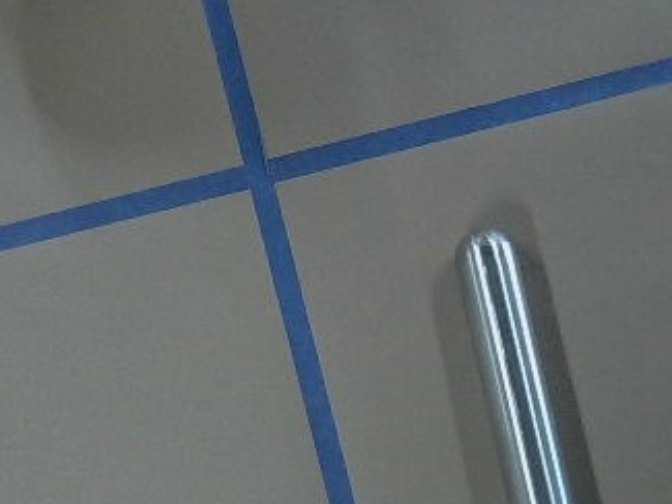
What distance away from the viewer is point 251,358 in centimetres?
38.1

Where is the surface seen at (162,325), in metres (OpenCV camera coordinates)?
(-0.069, 0.029, 0.384)

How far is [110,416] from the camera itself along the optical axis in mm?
381

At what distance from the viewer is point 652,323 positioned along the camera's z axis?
37.5 centimetres

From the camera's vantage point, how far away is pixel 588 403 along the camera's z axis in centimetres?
37.4

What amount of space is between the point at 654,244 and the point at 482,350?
0.08m

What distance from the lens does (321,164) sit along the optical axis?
1.267 ft

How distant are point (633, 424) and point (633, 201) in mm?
89

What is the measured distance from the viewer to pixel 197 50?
15.43 inches

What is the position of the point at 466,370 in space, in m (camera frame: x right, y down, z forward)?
(0.052, 0.047, 0.377)

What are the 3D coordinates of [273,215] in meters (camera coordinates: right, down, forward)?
(-0.024, -0.014, 0.385)

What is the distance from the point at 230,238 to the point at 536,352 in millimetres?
128

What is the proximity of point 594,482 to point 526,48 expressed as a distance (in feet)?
0.57

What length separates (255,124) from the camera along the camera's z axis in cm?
38.9

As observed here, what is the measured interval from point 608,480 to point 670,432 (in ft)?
0.10

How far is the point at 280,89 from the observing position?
38.9 cm

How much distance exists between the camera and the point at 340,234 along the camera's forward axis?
384mm

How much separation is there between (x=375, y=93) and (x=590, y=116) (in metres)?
0.09
